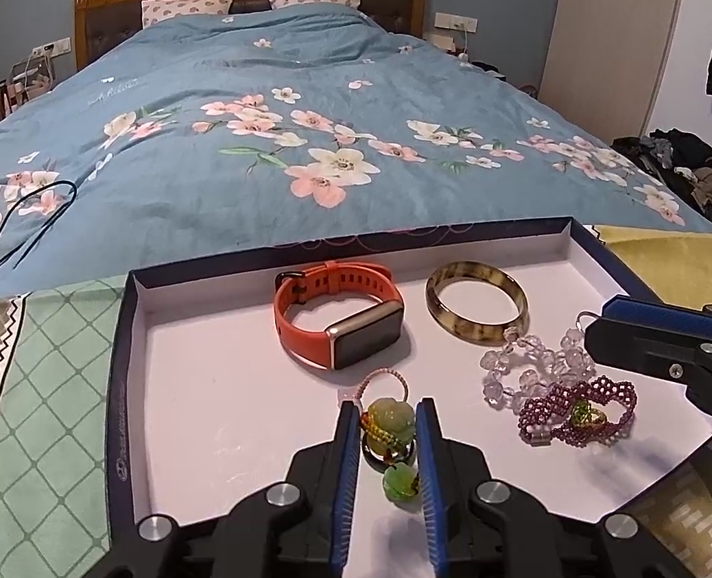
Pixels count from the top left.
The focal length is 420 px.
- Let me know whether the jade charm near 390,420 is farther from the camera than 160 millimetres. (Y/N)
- N.
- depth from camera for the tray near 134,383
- ~174 millimetres.
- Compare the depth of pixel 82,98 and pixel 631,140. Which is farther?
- Pixel 631,140.
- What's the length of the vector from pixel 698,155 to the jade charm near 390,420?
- ~1787 millimetres.
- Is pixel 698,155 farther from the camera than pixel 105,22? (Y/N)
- N.
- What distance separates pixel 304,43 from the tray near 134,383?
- ~1562 millimetres.
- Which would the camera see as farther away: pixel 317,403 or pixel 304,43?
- Pixel 304,43.
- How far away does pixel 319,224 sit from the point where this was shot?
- ~431 millimetres.
